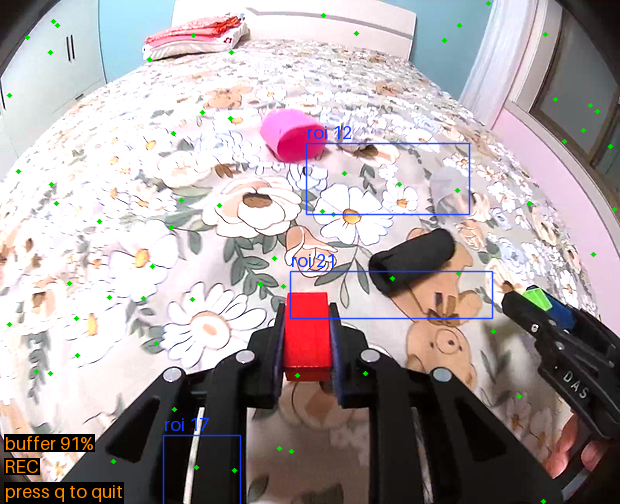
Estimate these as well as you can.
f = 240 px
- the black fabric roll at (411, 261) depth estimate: 17.0 cm
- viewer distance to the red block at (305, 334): 9.6 cm
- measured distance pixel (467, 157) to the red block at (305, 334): 46.3 cm
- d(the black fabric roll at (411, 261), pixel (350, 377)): 12.5 cm
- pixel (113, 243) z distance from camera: 16.9 cm
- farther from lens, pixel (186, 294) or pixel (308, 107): pixel (308, 107)
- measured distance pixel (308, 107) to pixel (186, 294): 37.1 cm
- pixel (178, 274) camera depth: 16.4 cm
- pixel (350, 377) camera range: 6.8 cm
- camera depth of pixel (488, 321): 16.5 cm
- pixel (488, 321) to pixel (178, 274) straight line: 26.9 cm
